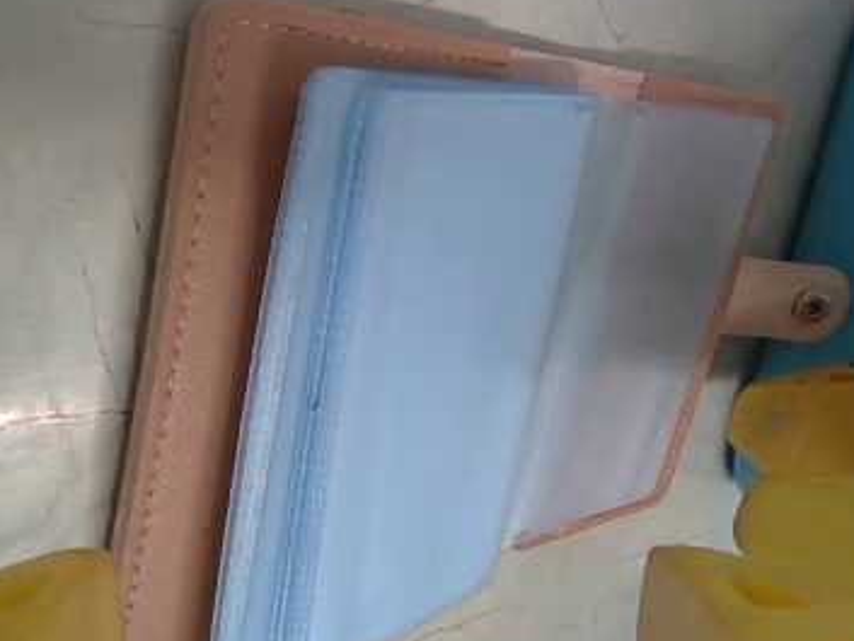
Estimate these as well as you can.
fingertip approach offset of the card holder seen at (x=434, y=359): 2.3 in
